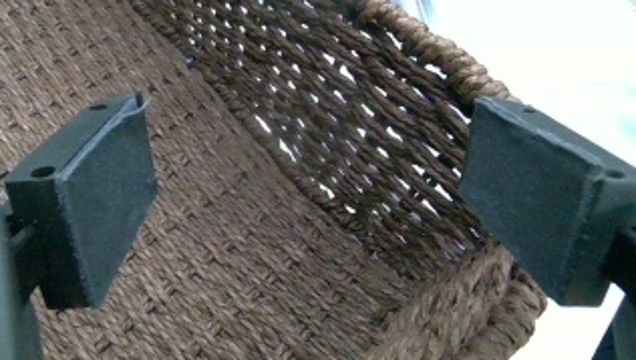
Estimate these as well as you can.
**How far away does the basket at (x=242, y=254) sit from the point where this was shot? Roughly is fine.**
approximately 8 in

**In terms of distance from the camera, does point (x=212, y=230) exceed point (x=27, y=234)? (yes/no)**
yes

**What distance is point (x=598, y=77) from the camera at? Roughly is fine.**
approximately 14 in

